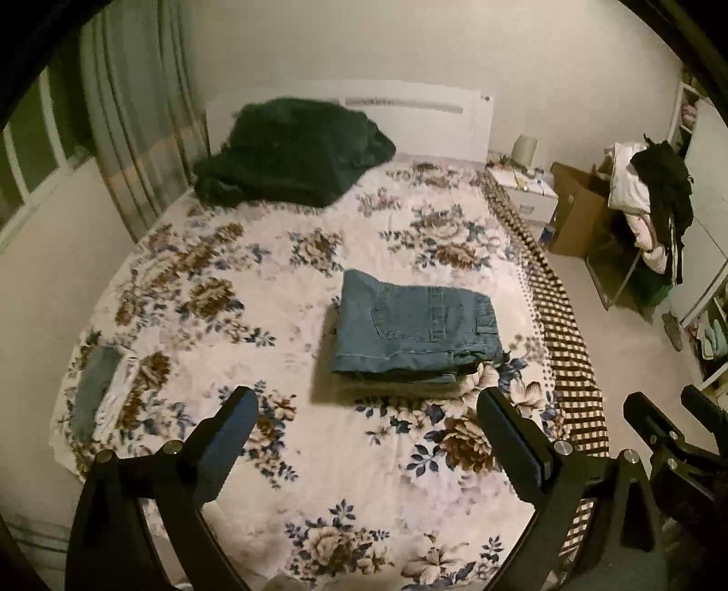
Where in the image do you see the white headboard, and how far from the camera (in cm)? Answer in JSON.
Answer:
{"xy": [423, 118], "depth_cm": 121.2}

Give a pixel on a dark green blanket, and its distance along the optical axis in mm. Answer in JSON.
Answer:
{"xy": [291, 150], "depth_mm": 959}

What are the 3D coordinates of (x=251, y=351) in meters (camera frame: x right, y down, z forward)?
(-0.262, 0.102, 0.587)

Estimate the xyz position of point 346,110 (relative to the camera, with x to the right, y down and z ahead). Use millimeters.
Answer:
(-100, -950, 1095)

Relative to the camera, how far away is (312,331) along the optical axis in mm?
629

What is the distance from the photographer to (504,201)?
1.045 metres

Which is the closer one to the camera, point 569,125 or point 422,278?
point 422,278

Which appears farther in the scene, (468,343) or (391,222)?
(391,222)

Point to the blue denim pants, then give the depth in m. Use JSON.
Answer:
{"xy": [417, 325], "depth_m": 0.517}

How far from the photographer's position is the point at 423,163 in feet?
4.166

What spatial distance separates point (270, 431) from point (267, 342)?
207mm

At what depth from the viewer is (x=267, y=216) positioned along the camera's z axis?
3.005ft

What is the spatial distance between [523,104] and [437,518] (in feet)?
6.201

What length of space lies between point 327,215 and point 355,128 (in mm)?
546

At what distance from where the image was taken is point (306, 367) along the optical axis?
574 mm

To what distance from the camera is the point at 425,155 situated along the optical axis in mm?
1361

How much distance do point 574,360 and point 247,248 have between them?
99.5 cm

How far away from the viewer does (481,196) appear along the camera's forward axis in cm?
105.8

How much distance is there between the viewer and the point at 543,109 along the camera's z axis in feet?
3.549

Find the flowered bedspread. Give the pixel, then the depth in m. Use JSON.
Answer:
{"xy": [228, 282], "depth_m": 0.711}

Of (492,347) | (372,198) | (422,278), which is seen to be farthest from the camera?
(372,198)
